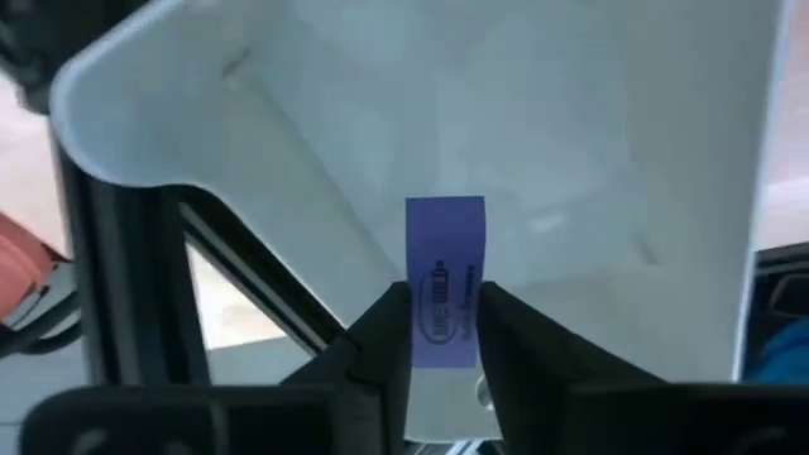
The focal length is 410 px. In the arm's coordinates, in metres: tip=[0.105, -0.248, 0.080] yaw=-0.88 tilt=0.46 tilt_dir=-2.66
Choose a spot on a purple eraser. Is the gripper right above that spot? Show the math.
Purple eraser: at (445, 253)
Spot straight below the gripper: (445, 302)
Gap right in the picture ≈ -0.001 m
Gap up in the picture ≈ 0.018 m
Picture right, in the arm's axes = (cos(yaw), sin(yaw)) = (cos(-0.88), sin(-0.88)) = (0.637, -0.771)
Picture up, in the arm's axes = (-sin(yaw), cos(yaw)) = (0.771, 0.637)
Move = gap right · picture right + gap up · picture up = -0.001 · (0.637, -0.771) + 0.018 · (0.771, 0.637) = (0.013, 0.012) m
Goal = tip + move = (0.105, -0.248) + (0.013, 0.012) = (0.118, -0.236) m
Length of the move = √(0.013² + 0.012²) = 0.018 m
Lined up (within 0.02 m)? 0.018 < 0.02, so yes
